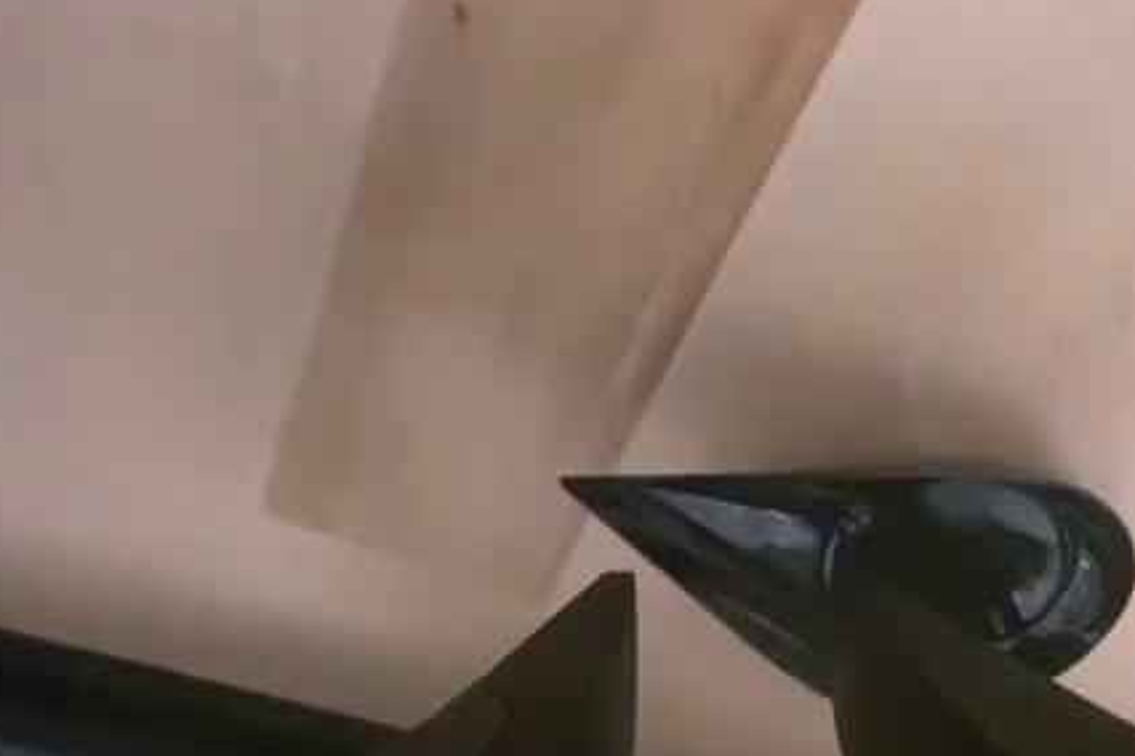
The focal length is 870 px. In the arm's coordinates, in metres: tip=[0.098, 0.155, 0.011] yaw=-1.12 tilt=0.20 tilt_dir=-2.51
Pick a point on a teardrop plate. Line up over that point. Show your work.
Teardrop plate: at (931, 544)
Going straight down, the gripper lands at: (726, 530)
Offset right in the picture ~ 0.030 m
Offset up in the picture ~ -0.004 m
Picture right, in the arm's axes = (cos(yaw), sin(yaw)) = (cos(-1.12), sin(-1.12)) = (0.436, -0.900)
Picture up, in the arm's axes = (-sin(yaw), cos(yaw)) = (0.900, 0.436)
Move = offset right * picture right + offset up * picture up = 0.030 * (0.436, -0.900) + (-0.004) * (0.900, 0.436) = (0.009, -0.029) m
Target = tip + move = (0.098, 0.155) + (0.009, -0.029) = (0.107, 0.126) m
Length of the move = sqrt(0.009**2 + (-0.029)**2) = 0.030 m
Lined up already (within 0.02 m)? 0.030 >= 0.02, so no
